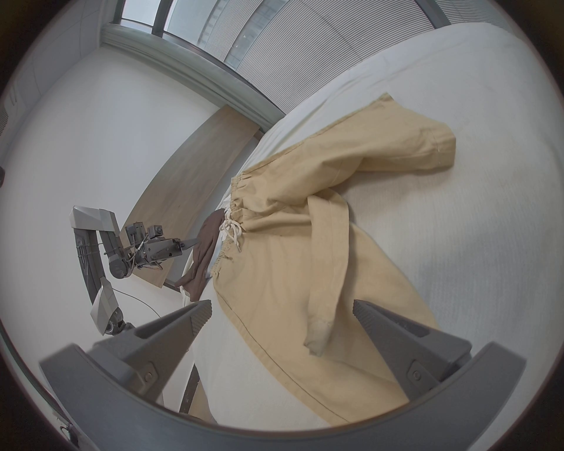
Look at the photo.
From the viewpoint of this photo, the surface at 220,304 is 28.5 centimetres away.
The range from the camera to the surface at 329,146 is 22.3 centimetres.
The distance of the surface at 244,88 from the surface at 338,235 is about 137.8 centimetres.
The surface at 338,235 appears at a camera distance of 14.0 centimetres.
The depth of the surface at 244,88 is 91.5 centimetres.
The 3D distance between the surface at 329,146 and the surface at 191,203 comes to 96.0 centimetres.
